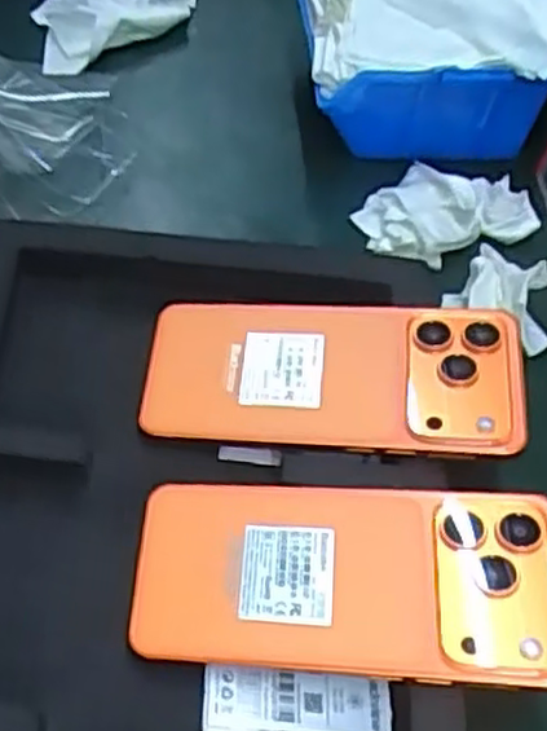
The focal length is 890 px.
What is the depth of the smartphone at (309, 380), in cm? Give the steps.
Edges: (145, 375), (524, 388)
Real size across the view ~ 17.3 cm
Size in the image = sqrt((524 - 145)**2 + (388 - 375)**2) = 379 px
Depth = focal length * real size / size in the image = 890 * 17.3 / 379 = 40.6 cm
